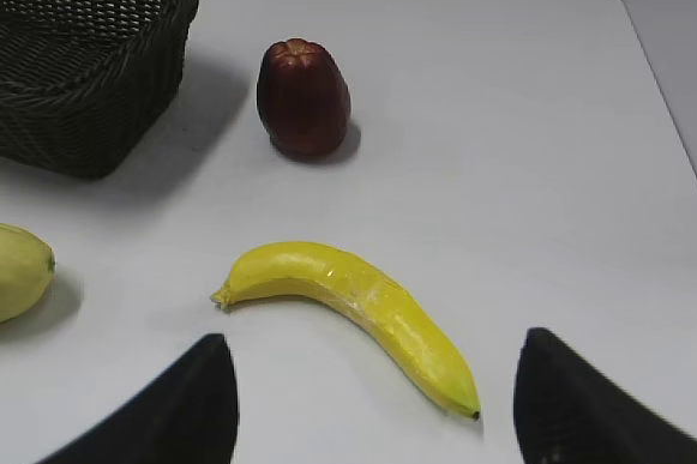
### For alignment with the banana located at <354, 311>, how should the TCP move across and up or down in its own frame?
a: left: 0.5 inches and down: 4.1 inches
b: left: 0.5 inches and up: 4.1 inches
a

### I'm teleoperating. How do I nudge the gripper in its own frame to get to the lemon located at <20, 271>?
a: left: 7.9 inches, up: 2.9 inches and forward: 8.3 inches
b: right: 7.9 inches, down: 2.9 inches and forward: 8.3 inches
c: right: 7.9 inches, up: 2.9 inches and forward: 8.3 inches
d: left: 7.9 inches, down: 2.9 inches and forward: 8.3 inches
d

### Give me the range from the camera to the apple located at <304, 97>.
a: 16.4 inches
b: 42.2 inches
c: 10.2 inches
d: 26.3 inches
a

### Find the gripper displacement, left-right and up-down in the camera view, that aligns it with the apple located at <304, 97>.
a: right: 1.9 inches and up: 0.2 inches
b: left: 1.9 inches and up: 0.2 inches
b

